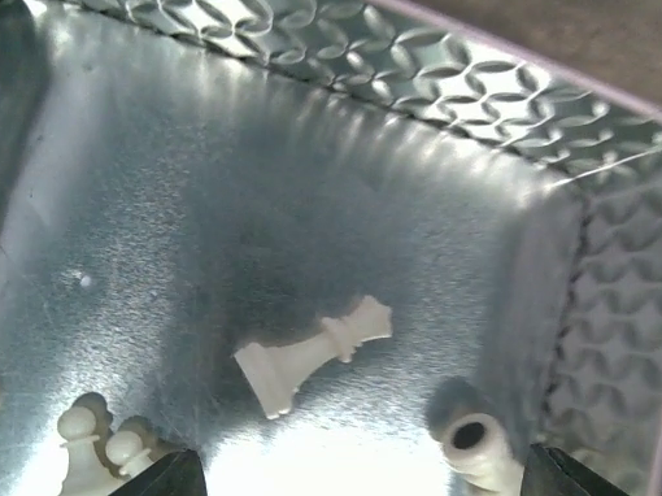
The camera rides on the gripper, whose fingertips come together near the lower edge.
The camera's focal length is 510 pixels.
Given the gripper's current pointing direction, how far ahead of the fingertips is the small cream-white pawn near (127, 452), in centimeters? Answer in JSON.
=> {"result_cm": 2.5}
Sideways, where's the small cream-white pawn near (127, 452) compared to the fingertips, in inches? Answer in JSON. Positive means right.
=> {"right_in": -2.3}
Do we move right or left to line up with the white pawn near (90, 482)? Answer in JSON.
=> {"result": "left"}
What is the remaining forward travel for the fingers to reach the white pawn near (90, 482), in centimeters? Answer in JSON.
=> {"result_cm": 1.8}
